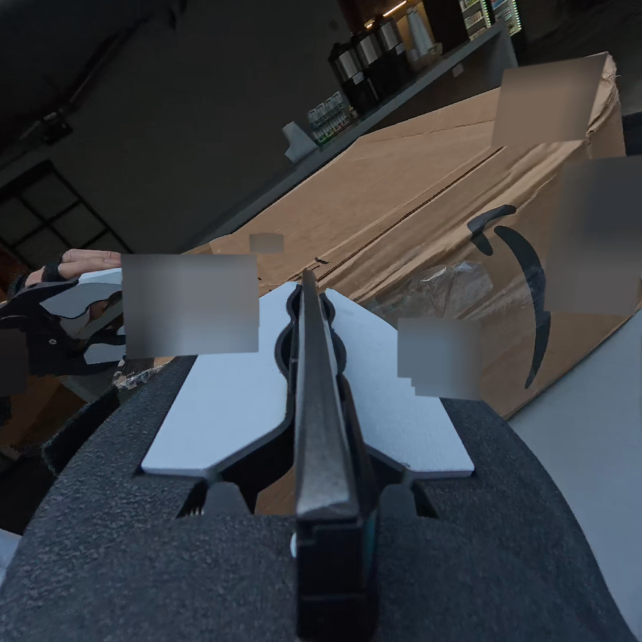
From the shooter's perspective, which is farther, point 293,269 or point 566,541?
point 293,269

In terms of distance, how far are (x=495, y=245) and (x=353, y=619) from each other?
30.7cm

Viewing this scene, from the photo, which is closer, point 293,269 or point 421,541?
point 421,541

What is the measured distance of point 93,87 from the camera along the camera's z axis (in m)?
3.508

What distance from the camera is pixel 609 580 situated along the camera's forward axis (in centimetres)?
27.3

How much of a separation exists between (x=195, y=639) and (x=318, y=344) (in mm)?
55

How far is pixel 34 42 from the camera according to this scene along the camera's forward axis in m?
2.031

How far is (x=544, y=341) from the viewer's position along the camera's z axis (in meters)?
0.365

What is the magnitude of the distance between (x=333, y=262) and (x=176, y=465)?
241mm

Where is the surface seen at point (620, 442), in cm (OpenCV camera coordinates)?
(29.4, 11.9, 33.4)

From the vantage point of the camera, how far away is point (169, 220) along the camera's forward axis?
4182mm

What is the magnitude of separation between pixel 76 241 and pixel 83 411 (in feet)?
15.414

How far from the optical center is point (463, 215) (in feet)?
0.938

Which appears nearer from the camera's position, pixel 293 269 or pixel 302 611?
pixel 302 611

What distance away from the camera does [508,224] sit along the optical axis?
0.286m

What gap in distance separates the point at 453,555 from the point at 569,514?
26 mm

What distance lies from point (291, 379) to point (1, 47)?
309.7cm

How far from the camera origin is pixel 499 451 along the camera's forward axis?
0.224 ft

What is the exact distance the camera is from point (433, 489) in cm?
6.1

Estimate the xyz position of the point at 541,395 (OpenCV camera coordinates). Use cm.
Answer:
(26.9, 8.9, 41.1)

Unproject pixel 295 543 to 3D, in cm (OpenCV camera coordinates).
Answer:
(-0.4, 3.1, 4.8)
